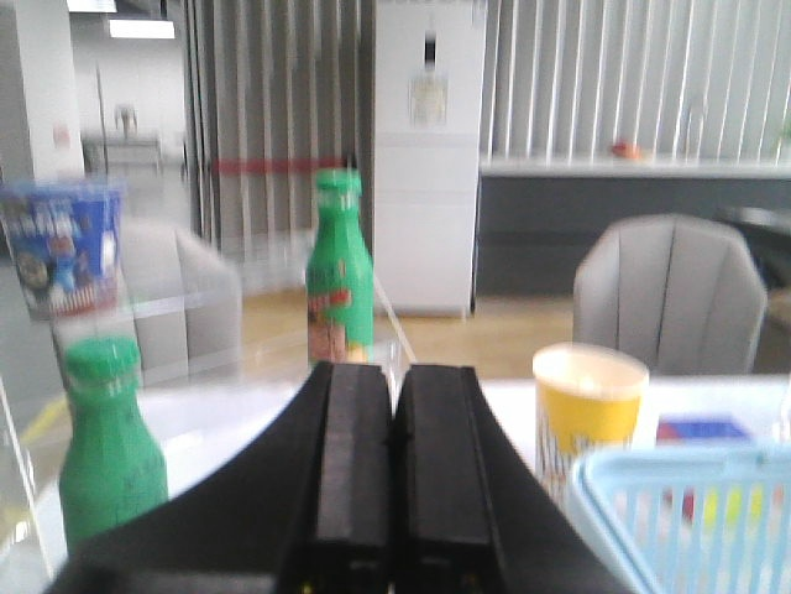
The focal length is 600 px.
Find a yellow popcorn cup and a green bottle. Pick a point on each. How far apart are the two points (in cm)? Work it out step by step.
Yellow popcorn cup: at (588, 386), depth ≈ 67.7 cm
Green bottle: at (339, 281), depth ≈ 56.3 cm
Gap in the image plane ≈ 29.3 cm
Depth gap = 67.7 − 56.3 = 11.4 cm
Straight-line distance = √(gap in the image plane² + depth gap²) = √(29.3² + 11.4²) = 31.4 cm
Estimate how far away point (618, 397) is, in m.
0.616
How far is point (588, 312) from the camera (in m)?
1.807
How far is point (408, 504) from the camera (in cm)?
7.6
